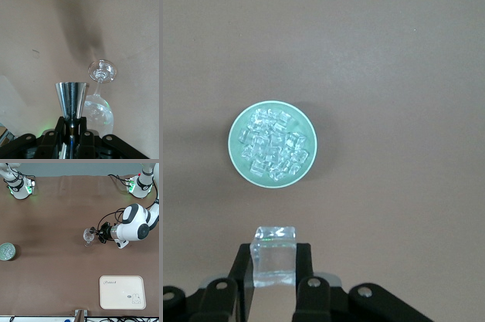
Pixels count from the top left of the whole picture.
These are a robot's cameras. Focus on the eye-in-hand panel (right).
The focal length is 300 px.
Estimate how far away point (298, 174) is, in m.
0.467
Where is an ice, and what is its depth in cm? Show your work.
Position in the image: (271, 143)
Endpoints: (254, 174), (292, 116)
Size in the image = √((292 - 254)² + (174 - 116)²) = 69 px
True size ≈ 11.1 cm
Distance = focal length × true size / size in the image = 300 × 11.1 / 69 = 48.3 cm
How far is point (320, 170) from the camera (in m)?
0.513
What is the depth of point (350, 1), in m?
0.461
